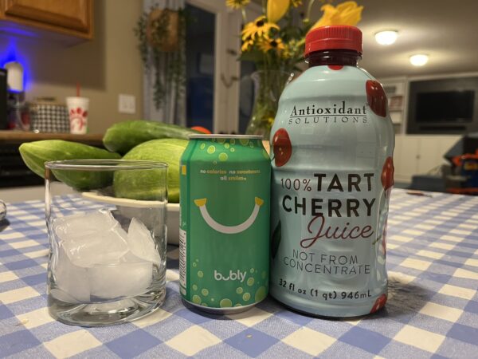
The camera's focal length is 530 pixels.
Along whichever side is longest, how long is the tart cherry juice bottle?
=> Looks like 0.199 m.
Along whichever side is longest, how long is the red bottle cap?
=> Looks like 0.038 m.
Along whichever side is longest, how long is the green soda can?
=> Looks like 0.121 m.
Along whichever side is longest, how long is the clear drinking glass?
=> Looks like 0.113 m.
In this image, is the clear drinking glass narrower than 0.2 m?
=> yes
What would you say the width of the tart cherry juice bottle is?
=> Maybe 0.082 m.
